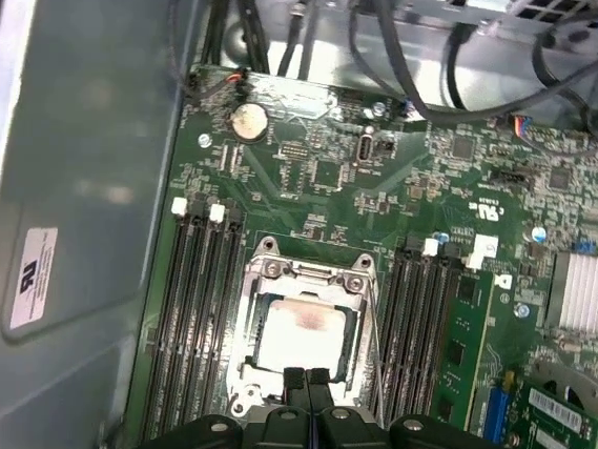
The picture puts the spot at column 98, row 156 at a depth of 15cm.
The real-world distance between the spot at column 70, row 47 and the spot at column 262, row 18 is approximately 16cm.
The spot at column 52, row 144 and the spot at column 232, row 334 sit about 15cm from each other.
The spot at column 42, row 426 is more remote from the camera than the spot at column 52, row 144 by 3cm.
